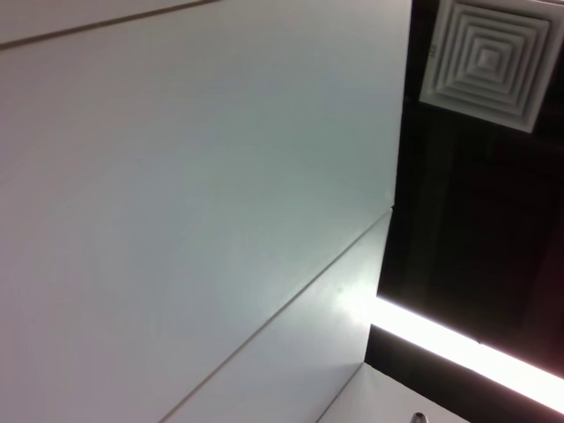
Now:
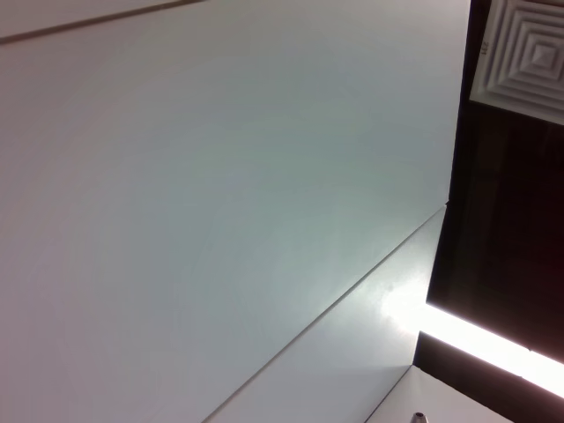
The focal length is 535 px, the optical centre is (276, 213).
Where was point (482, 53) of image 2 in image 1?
[430, 55]
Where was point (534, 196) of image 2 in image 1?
[481, 195]
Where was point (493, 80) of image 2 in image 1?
[442, 82]
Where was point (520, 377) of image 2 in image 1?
[472, 371]
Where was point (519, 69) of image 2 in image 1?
[466, 71]
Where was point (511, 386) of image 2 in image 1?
[462, 377]
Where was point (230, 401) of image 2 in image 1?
[180, 407]
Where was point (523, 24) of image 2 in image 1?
[469, 28]
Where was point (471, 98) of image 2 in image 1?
[421, 99]
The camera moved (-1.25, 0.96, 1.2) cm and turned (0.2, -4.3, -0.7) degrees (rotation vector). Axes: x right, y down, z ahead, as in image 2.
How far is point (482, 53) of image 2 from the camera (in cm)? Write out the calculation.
In image 1: (430, 55)
Lens distortion: small
Corrected for the turn = (430, 55) rotated by (-0.2, 4.3, 0.7) degrees = (476, 55)
Disparity in x = 476 − 482 = -6 px, too small to triangulate
Depth by eye ≈ 239.1 cm
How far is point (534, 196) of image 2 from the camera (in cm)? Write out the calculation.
In image 1: (481, 195)
Lens distortion: small
Corrected for the turn = (481, 195) rotated by (-0.2, 4.3, 0.7) degrees = (529, 199)
Disparity in x = 529 − 534 = -5 px, too small to triangulate
Depth by eye ≈ 267.5 cm
